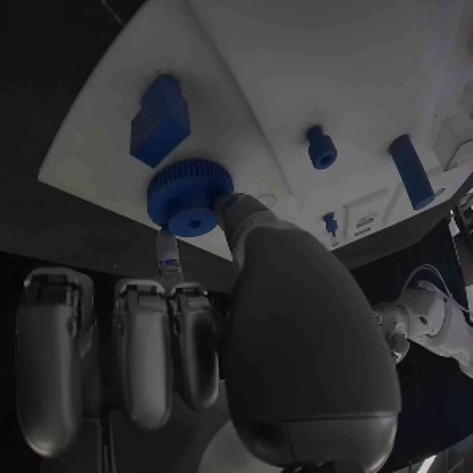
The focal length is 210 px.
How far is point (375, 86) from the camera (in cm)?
6.9
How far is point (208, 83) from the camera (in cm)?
7.9
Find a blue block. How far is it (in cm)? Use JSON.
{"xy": [158, 121], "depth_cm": 6.4}
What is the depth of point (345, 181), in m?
0.137
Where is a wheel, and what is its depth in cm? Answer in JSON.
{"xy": [190, 193], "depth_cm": 12.2}
